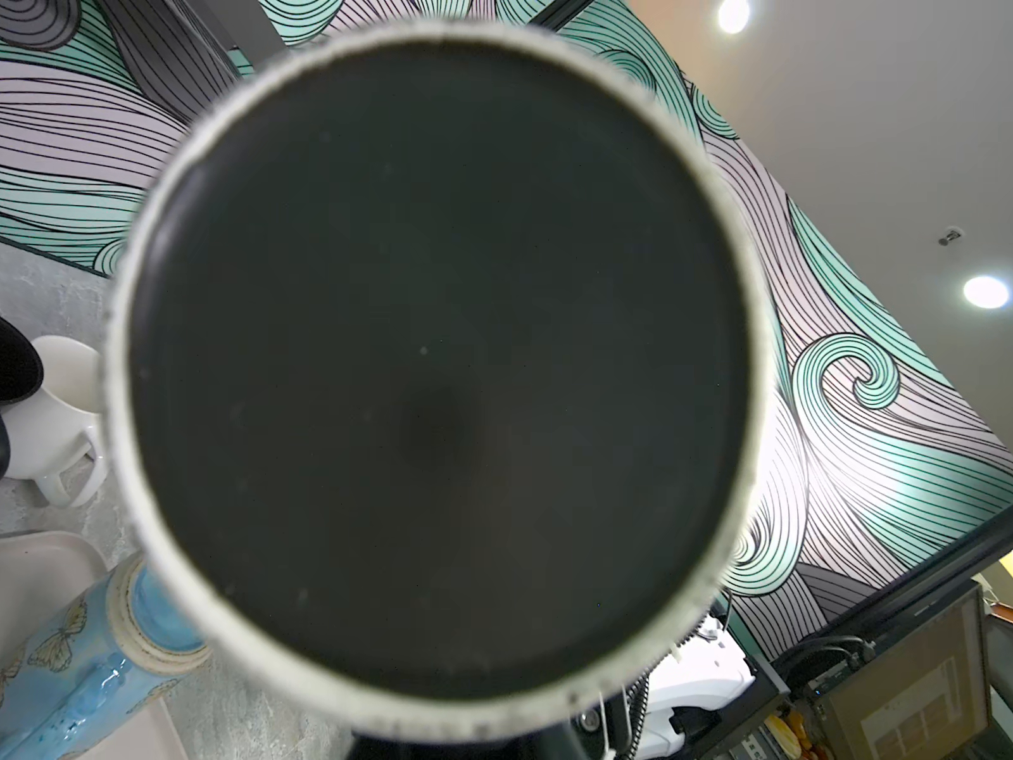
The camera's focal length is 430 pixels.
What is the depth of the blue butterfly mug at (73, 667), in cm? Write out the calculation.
True size ≈ 8.0 cm
Opposite edges: (42, 624), (117, 728)
Apparent size = √((117 - 42)² + (728 - 624)²) = 128 px
Distance = focal length × true size / apparent size = 430 × 8.0 / 128 = 26.9 cm
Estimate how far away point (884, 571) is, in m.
0.717
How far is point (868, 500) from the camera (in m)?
0.713
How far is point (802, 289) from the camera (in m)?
0.717
